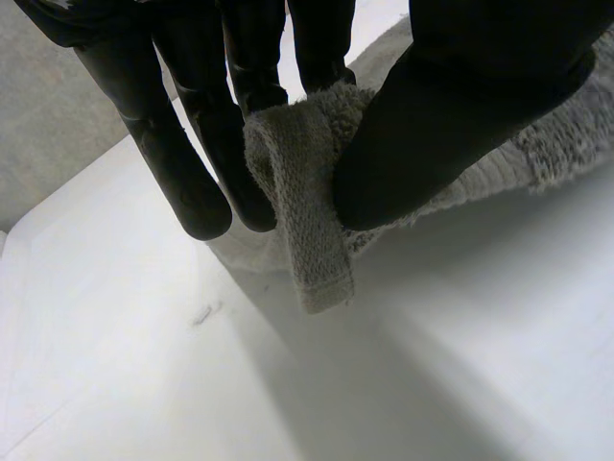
Next: depth of point (34, 305) minus depth of point (562, 314). 250 mm
Please tell me the depth of point (561, 319) as seen from the camera. 177 mm
Find the depth of point (435, 424). 174 mm
